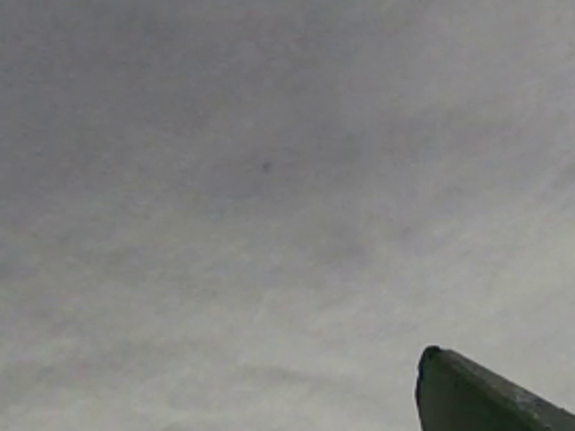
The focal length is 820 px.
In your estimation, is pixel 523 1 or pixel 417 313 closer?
pixel 523 1

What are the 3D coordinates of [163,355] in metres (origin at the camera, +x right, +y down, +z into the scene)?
(-0.027, 0.030, 0.172)

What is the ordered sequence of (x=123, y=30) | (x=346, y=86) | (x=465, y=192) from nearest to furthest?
(x=123, y=30) < (x=346, y=86) < (x=465, y=192)

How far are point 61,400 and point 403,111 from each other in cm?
9.2

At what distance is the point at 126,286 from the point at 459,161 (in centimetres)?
7.2

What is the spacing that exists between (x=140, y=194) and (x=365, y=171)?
45 mm

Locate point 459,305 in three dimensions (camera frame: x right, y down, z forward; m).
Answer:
(0.038, 0.021, 0.195)

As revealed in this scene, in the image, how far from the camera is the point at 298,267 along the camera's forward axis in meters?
0.172

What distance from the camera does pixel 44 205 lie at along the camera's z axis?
0.145 meters

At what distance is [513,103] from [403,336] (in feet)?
0.191

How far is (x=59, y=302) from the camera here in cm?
15.6

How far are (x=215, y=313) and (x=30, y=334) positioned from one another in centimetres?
3.8

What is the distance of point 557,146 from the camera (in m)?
0.180

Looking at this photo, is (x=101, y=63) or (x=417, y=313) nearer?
(x=101, y=63)

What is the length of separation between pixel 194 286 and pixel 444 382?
5.4cm

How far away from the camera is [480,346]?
0.673 ft

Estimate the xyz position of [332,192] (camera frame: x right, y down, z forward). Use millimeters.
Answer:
(8, -4, 166)

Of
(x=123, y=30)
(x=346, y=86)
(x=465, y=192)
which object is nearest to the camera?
(x=123, y=30)

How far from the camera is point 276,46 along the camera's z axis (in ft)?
0.478

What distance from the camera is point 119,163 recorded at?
0.146 meters

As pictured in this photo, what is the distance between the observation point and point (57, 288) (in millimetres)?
155

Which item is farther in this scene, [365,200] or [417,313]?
[417,313]

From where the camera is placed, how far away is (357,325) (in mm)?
187
